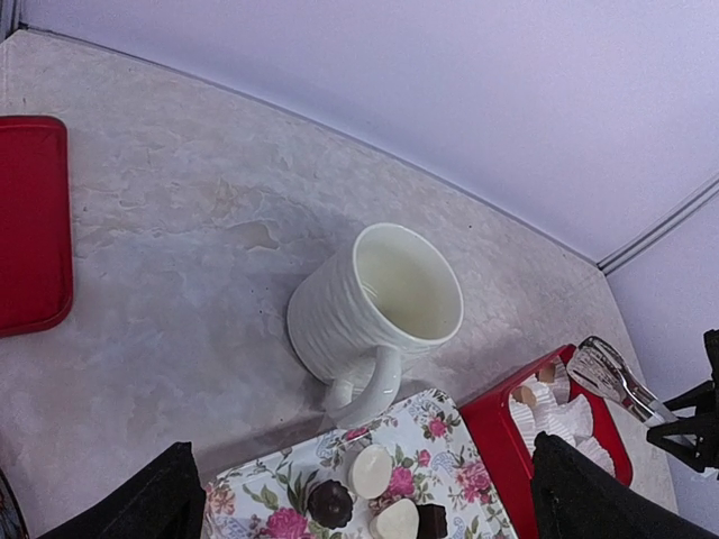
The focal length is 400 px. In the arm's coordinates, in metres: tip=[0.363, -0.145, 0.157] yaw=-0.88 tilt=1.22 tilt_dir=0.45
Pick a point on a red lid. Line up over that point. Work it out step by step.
Red lid: at (36, 247)
Where the gripper would land: (226, 500)
Gap right in the image ≈ -0.157 m
Gap up in the image ≈ 0.117 m
Image right, in the arm's axes = (cos(yaw), sin(yaw)) = (cos(-0.88), sin(-0.88)) = (0.637, -0.771)
Image up, in the arm's axes = (-sin(yaw), cos(yaw)) = (0.771, 0.637)
Move = gap right * image right + gap up * image up = -0.157 * (0.637, -0.771) + 0.117 * (0.771, 0.637) = (-0.010, 0.196) m
Target = tip + move = (0.363, -0.145) + (-0.010, 0.196) = (0.353, 0.051) m
Length of the move = sqrt((-0.010)^2 + 0.196^2) = 0.196 m
Already lined up (within 0.02 m)? 0.196 >= 0.02, so no
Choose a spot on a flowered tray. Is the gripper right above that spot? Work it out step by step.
Flowered tray: at (255, 499)
Where the gripper would land: (226, 500)
Gap right in the image ≈ 0.017 m
Gap up in the image ≈ 0.004 m
Image right, in the arm's axes = (cos(yaw), sin(yaw)) = (cos(-0.88), sin(-0.88)) = (0.637, -0.771)
Image up, in the arm's axes = (-sin(yaw), cos(yaw)) = (0.771, 0.637)
Move = gap right * image right + gap up * image up = 0.017 * (0.637, -0.771) + 0.004 * (0.771, 0.637) = (0.014, -0.011) m
Target = tip + move = (0.363, -0.145) + (0.014, -0.011) = (0.377, -0.156) m
Length of the move = sqrt(0.014^2 + (-0.011)^2) = 0.018 m
Lined up (within 0.02 m)? 0.018 < 0.02, so yes
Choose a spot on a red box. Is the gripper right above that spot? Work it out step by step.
Red box: at (490, 423)
Where the gripper would land: (226, 500)
Gap right in the image ≈ 0.186 m
Gap up in the image ≈ 0.066 m
Image right, in the arm's axes = (cos(yaw), sin(yaw)) = (cos(-0.88), sin(-0.88)) = (0.637, -0.771)
Image up, in the arm's axes = (-sin(yaw), cos(yaw)) = (0.771, 0.637)
Move = gap right * image right + gap up * image up = 0.186 * (0.637, -0.771) + 0.066 * (0.771, 0.637) = (0.169, -0.101) m
Target = tip + move = (0.363, -0.145) + (0.169, -0.101) = (0.532, -0.246) m
Length of the move = sqrt(0.169^2 + (-0.101)^2) = 0.197 m
Lined up (within 0.02 m)? 0.197 >= 0.02, so no
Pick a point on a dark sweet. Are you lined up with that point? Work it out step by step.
Dark sweet: at (328, 502)
Where the gripper would land: (226, 500)
Gap right in the image ≈ 0.056 m
Gap up in the image ≈ 0.005 m
Image right, in the arm's axes = (cos(yaw), sin(yaw)) = (cos(-0.88), sin(-0.88)) = (0.637, -0.771)
Image up, in the arm's axes = (-sin(yaw), cos(yaw)) = (0.771, 0.637)
Move = gap right * image right + gap up * image up = 0.056 * (0.637, -0.771) + 0.005 * (0.771, 0.637) = (0.040, -0.040) m
Target = tip + move = (0.363, -0.145) + (0.040, -0.040) = (0.403, -0.185) m
Length of the move = sqrt(0.040^2 + (-0.040)^2) = 0.057 m
Lined up (within 0.02 m)? 0.057 >= 0.02, so no
